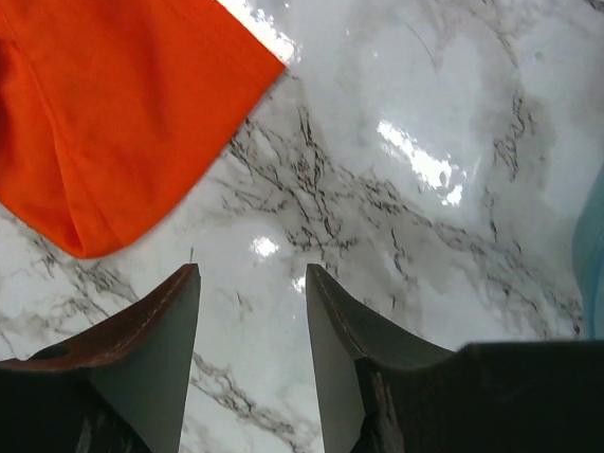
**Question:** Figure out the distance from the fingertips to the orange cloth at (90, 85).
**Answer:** approximately 5.3 inches

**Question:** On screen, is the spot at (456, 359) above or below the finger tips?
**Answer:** below

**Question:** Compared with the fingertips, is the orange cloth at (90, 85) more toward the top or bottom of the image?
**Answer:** top

